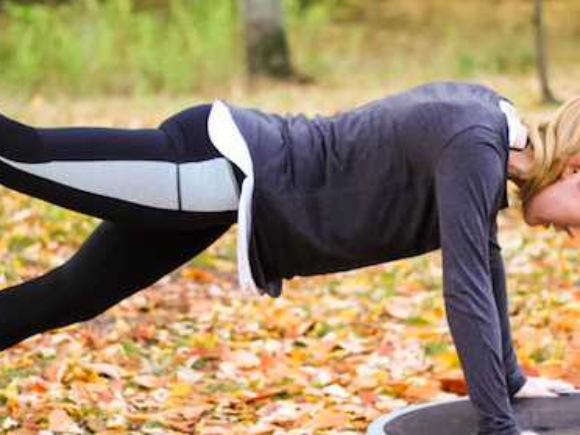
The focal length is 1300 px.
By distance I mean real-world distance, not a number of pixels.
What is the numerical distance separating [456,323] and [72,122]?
759 cm

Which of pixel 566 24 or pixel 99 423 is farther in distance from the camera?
pixel 566 24

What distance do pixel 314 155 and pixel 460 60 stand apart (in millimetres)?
12997

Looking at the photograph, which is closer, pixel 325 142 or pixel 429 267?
pixel 325 142

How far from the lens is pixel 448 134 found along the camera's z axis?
10.7 ft

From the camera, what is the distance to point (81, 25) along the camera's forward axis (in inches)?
567

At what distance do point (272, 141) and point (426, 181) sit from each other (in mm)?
439

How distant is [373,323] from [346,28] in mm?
14935

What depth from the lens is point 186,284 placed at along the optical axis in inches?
277

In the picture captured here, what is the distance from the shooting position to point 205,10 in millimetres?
15377

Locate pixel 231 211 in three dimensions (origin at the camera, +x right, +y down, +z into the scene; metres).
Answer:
(-0.16, -0.02, 3.49)

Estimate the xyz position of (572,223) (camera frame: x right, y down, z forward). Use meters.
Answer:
(0.76, 0.02, 3.47)

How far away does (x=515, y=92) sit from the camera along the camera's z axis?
13239 millimetres

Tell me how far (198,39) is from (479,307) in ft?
37.3

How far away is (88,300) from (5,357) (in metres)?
1.82

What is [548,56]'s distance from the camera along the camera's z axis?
1900cm

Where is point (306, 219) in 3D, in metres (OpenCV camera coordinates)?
(0.04, 0.00, 3.43)

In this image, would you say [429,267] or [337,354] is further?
[429,267]

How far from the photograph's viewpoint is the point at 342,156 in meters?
3.45

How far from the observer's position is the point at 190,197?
136 inches

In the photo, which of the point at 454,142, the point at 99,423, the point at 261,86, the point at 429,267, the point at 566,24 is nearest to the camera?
the point at 454,142

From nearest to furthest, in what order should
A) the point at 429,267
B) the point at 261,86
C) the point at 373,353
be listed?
the point at 373,353 → the point at 429,267 → the point at 261,86

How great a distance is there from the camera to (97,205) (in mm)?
3461
